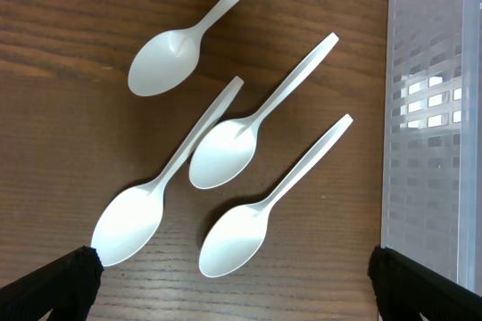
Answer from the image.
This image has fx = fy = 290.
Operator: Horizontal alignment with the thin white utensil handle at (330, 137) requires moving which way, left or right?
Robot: right
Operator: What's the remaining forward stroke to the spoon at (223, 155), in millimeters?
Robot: 121 millimeters
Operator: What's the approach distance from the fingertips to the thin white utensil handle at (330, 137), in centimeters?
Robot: 14.9 centimeters
